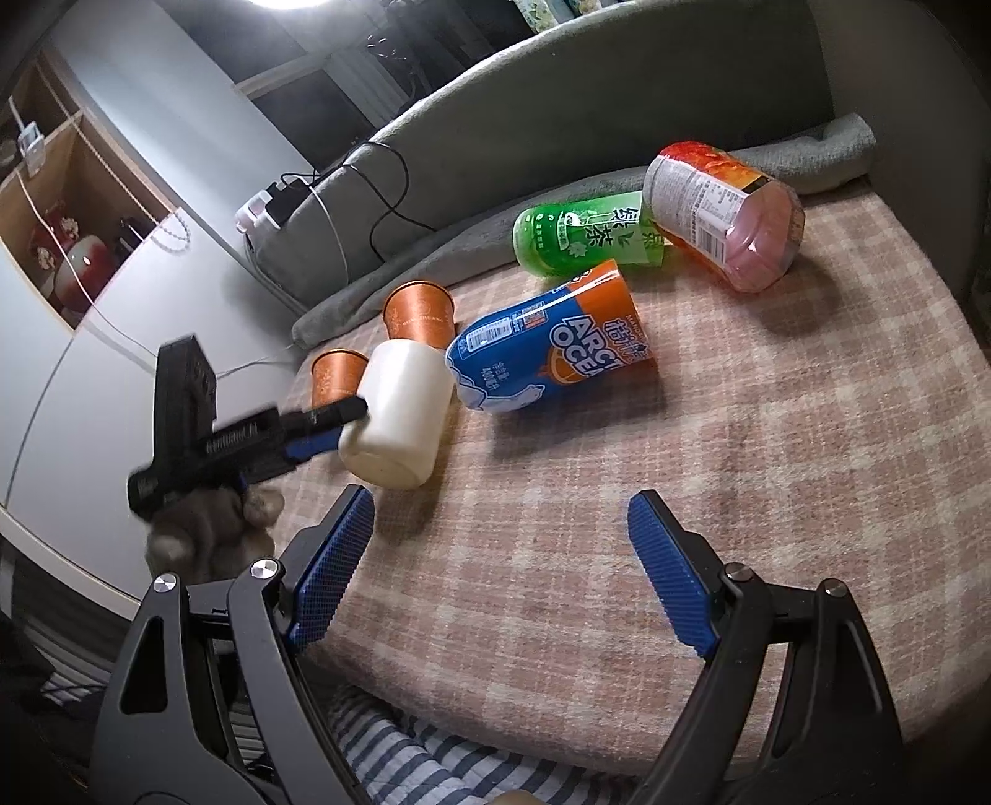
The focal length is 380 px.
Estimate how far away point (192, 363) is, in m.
0.191
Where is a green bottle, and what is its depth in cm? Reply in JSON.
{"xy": [583, 239], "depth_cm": 26.7}
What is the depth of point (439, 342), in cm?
30.8
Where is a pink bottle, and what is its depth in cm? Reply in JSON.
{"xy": [722, 214], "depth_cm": 16.9}
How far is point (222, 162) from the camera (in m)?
0.507
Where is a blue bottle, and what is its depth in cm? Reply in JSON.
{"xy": [552, 360], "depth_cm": 21.8}
